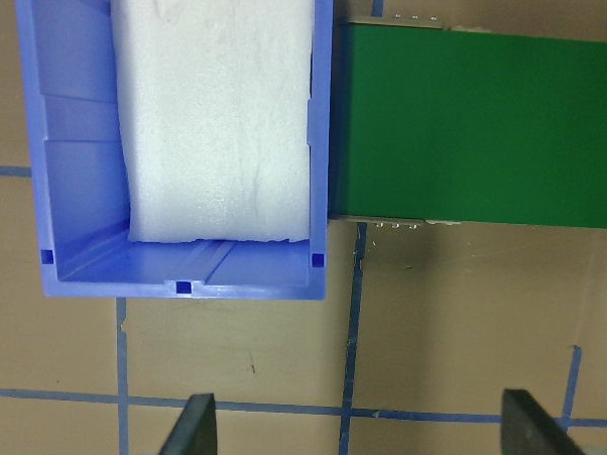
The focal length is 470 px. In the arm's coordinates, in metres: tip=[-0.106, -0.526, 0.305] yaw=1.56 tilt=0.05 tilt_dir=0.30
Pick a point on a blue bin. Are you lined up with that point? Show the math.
Blue bin: pixel (53, 194)
Spot straight below the gripper: (328, 242)
Offset right in the image ≈ -0.195 m
Offset up in the image ≈ 0.062 m
Image right, in the arm's axes = (cos(yaw), sin(yaw)) = (cos(1.56), sin(1.56)) = (0.011, 1.000)
Image up, in the arm's axes = (-sin(yaw), cos(yaw)) = (-1.000, 0.011)
Move = offset right * image right + offset up * image up = -0.195 * (0.011, 1.000) + 0.062 * (-1.000, 0.011) = (-0.064, -0.194) m
New position = tip + move = (-0.106, -0.526) + (-0.064, -0.194) = (-0.170, -0.720) m
Length of the move = sqrt((-0.064)^2 + (-0.194)^2) = 0.204 m
Lined up (within 0.02 m)? 0.204 >= 0.02, so no
